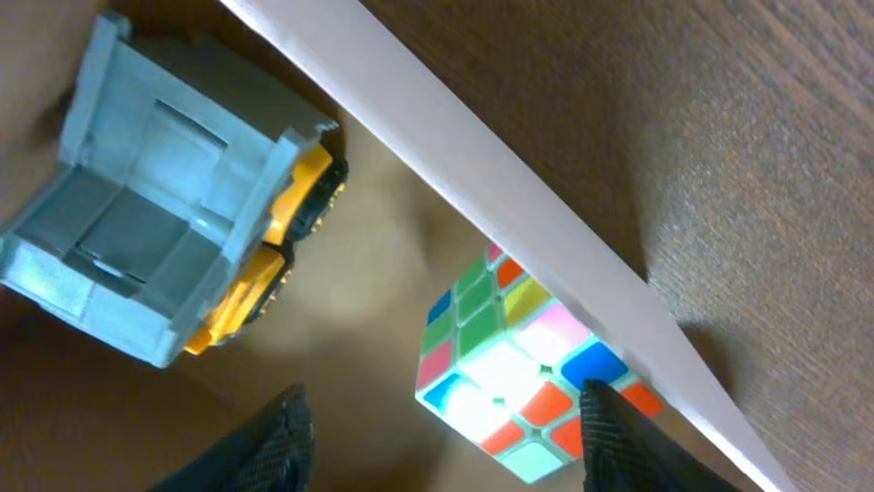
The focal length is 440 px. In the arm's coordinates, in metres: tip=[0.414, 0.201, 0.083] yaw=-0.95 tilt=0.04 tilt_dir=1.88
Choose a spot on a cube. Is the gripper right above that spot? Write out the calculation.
Cube: at (511, 356)
Spot straight below the gripper: (441, 240)
Offset right in the image ≈ 0.021 m
Offset up in the image ≈ -0.013 m
Image right, in the arm's axes = (cos(yaw), sin(yaw)) = (cos(-0.95), sin(-0.95)) = (0.582, -0.813)
Image up, in the arm's axes = (-sin(yaw), cos(yaw)) = (0.813, 0.582)
Move = offset right × image right + offset up × image up = 0.021 × (0.582, -0.813) + (-0.013) × (0.813, 0.582) = (0.002, -0.025) m
New position = tip + move = (0.414, 0.201) + (0.002, -0.025) = (0.416, 0.176) m
Length of the move = √(0.002² + (-0.025)²) = 0.025 m
Lined up (within 0.02 m)? 0.025 ≥ 0.02, so no
